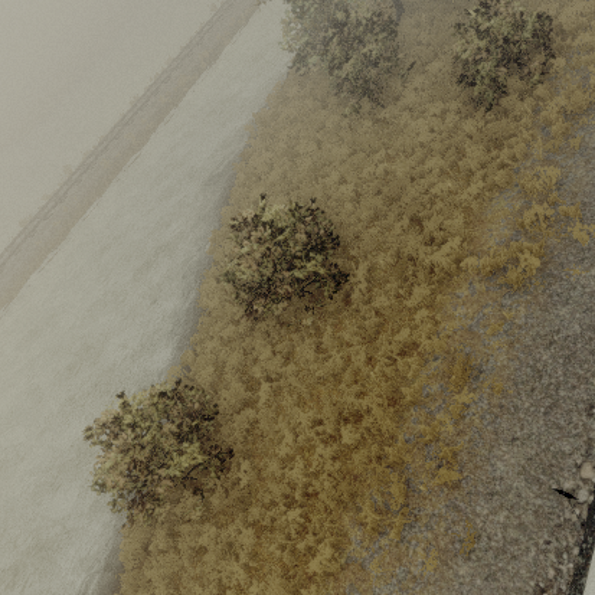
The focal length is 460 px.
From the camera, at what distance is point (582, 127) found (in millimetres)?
11218

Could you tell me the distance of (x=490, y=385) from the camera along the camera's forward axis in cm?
908

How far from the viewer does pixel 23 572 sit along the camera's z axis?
13.8 m

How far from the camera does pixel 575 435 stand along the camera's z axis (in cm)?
789

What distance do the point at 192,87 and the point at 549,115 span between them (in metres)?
25.5

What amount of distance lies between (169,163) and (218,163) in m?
4.97

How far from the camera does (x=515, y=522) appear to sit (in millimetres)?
7718

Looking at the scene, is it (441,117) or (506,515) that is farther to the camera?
(441,117)

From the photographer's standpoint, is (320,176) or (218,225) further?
(218,225)

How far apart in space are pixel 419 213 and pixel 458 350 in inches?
164

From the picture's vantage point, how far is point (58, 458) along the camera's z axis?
15.9 meters

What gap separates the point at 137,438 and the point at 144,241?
12.9 m

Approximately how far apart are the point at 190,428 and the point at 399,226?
724cm

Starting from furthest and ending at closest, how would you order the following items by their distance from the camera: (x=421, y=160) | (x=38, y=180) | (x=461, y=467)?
(x=38, y=180) > (x=421, y=160) > (x=461, y=467)

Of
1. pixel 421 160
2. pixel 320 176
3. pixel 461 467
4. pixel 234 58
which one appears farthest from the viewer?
pixel 234 58

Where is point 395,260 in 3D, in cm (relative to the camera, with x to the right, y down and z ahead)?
(257, -102, 1213)

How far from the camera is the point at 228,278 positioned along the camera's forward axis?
40.7 ft

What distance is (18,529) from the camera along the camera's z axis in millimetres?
14969

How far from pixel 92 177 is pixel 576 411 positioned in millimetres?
29241

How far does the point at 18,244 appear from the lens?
92.0ft

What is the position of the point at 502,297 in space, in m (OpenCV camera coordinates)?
(4.38, -0.03, 9.93)

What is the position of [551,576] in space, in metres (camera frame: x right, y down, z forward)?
(3.74, 4.10, 7.12)
